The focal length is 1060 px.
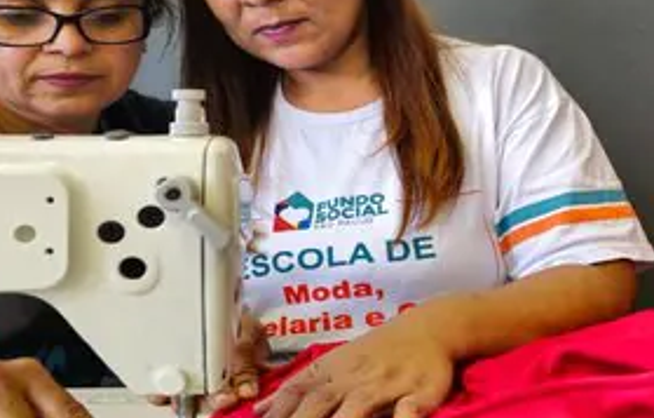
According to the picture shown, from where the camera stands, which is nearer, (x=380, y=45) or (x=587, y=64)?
(x=380, y=45)

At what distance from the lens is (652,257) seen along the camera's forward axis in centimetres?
112

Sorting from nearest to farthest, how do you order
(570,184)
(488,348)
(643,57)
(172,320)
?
1. (172,320)
2. (488,348)
3. (570,184)
4. (643,57)

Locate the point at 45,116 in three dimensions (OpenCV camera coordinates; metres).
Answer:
(-0.27, -0.09, 1.09)

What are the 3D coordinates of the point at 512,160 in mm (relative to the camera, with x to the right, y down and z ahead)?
(216, -56, 1218)

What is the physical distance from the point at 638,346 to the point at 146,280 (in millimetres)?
383

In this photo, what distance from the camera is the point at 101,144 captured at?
2.41ft

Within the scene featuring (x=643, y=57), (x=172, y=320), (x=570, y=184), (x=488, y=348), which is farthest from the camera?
(x=643, y=57)

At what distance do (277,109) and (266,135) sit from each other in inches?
1.4

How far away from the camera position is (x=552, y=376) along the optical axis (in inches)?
32.1

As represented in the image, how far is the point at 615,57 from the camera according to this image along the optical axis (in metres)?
1.56

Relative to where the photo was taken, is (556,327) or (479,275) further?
(479,275)

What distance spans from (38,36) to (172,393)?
479mm

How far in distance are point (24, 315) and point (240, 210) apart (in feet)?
1.55

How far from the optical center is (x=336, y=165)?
48.7 inches

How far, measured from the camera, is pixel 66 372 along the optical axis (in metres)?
1.14

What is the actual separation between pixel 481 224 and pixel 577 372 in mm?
413

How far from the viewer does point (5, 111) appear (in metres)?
1.10

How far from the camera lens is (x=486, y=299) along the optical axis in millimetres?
998

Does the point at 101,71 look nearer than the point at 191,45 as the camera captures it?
Yes

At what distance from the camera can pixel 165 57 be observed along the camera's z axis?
157 centimetres

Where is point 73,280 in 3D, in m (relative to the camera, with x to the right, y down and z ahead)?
(-0.16, 0.05, 0.73)

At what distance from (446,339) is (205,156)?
301 mm
